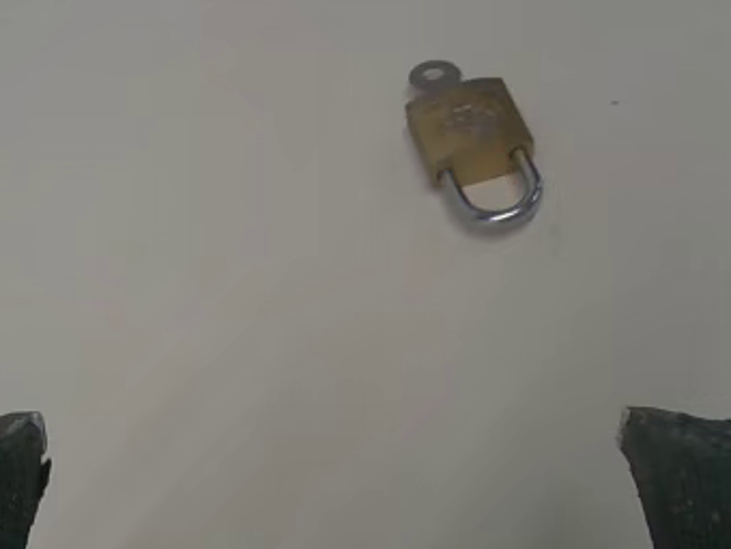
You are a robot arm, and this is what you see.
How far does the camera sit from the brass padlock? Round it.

That's 19 centimetres.

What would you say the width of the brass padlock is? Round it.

I'd put it at 2 centimetres.

